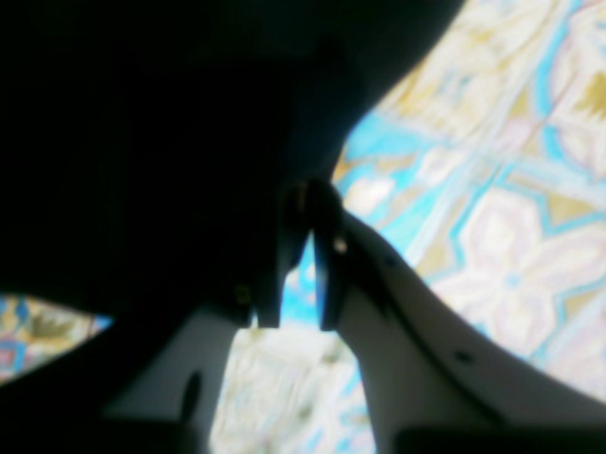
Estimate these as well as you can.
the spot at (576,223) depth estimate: 13.7cm
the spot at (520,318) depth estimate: 15.3cm
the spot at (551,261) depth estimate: 14.2cm
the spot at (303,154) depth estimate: 10.7cm
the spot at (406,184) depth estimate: 12.4cm
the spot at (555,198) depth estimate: 13.2cm
